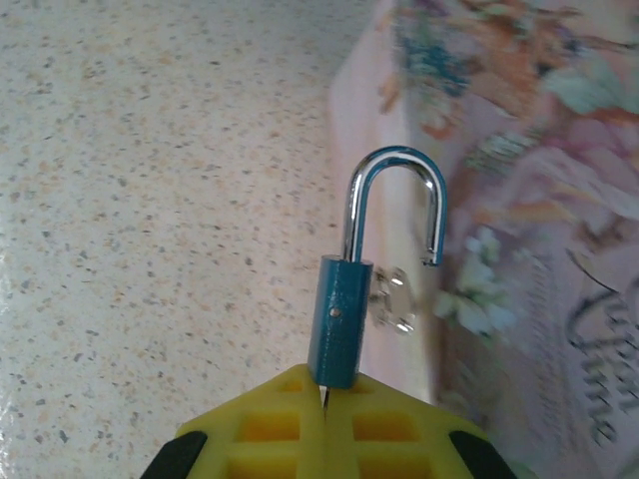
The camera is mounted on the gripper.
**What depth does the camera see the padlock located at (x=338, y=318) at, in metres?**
Approximately 0.076 metres

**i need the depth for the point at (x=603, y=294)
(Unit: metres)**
Approximately 0.152 metres

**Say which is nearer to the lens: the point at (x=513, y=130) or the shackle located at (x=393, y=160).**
The shackle located at (x=393, y=160)

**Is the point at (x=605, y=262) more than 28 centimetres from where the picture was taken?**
Nope

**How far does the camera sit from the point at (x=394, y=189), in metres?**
Approximately 0.137 metres

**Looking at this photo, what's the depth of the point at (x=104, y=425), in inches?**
Approximately 6.8 inches

